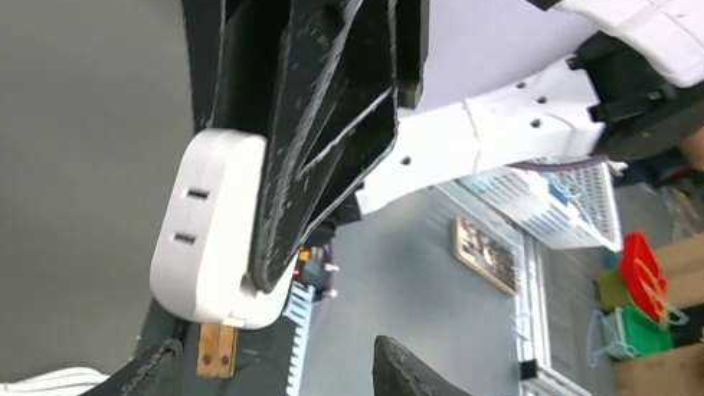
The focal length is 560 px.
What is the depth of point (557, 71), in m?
0.431
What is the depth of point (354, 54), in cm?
17.9
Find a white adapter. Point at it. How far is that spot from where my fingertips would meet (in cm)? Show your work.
Where the fingertips would meet: pixel (275, 351), depth ≈ 14.9 cm
White adapter: pixel (199, 278), depth ≈ 15.2 cm
Ahead = object depth - fingertip depth = 15.2 - 14.9 = 0.3 cm
Right of the fingertips ≈ -2.1 cm
Down from the fingertips ≈ -1.9 cm
Distance = √(ahead² + right² + down²) = √(0.3² + (-2.1)² + (-1.9)²) = 2.8 cm
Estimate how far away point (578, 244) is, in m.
0.961
